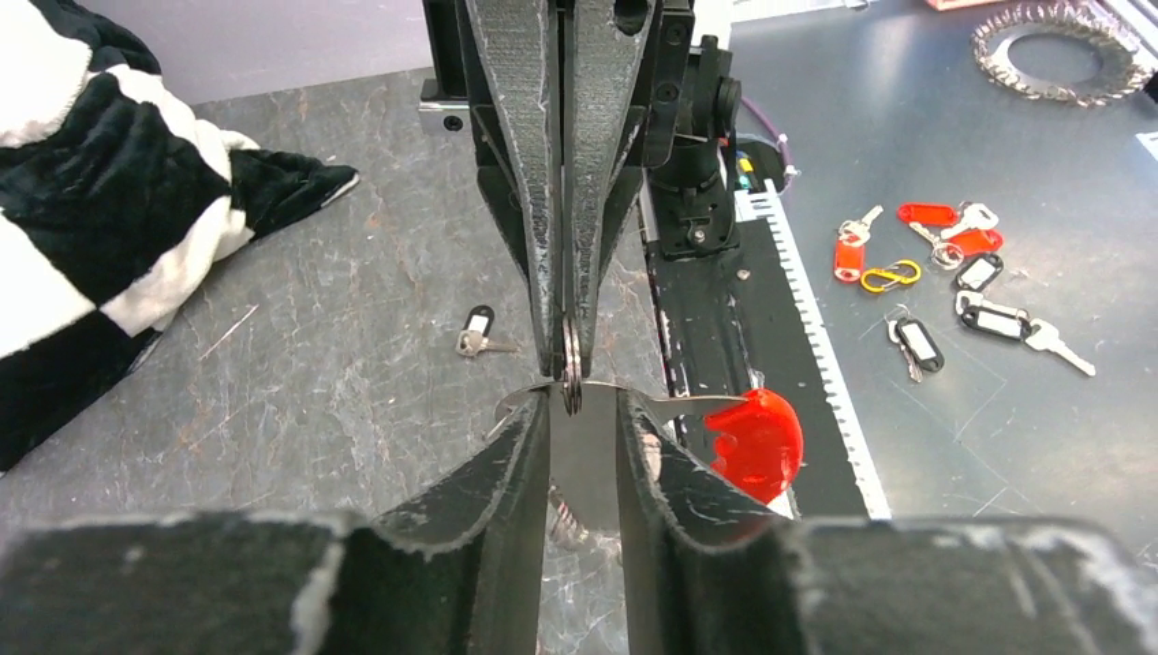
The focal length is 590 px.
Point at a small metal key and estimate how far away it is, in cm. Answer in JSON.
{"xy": [1043, 340], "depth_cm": 44.3}
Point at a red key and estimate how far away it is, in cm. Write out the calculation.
Location: (930, 214)
Opposite edges: (897, 212), (957, 216)
Apparent size = √((957 - 897)² + (216 - 212)²) = 60 px
Actual size ≈ 5.0 cm
Depth = focal length × actual size / apparent size = 590 × 5.0 / 60 = 49.2 cm
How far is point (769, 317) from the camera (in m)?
0.48
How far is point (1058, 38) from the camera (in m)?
0.63
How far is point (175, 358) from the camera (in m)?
0.53
